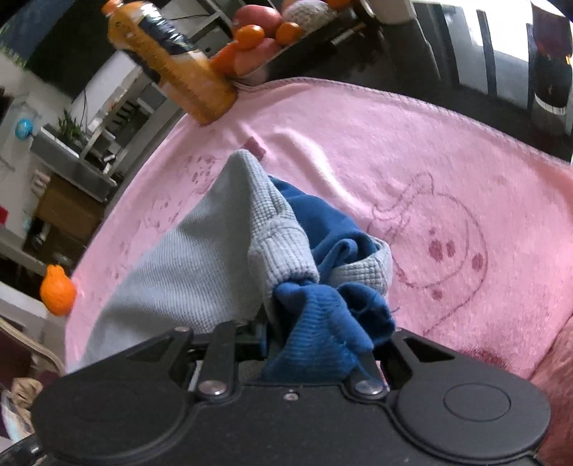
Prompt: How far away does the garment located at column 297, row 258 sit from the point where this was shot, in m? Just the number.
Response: 0.116

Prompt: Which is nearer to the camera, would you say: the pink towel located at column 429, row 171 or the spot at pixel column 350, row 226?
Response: spot at pixel column 350, row 226

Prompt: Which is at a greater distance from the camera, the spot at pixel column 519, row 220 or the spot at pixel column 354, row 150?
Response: spot at pixel column 354, row 150

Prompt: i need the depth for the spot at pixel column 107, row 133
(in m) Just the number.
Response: 1.719

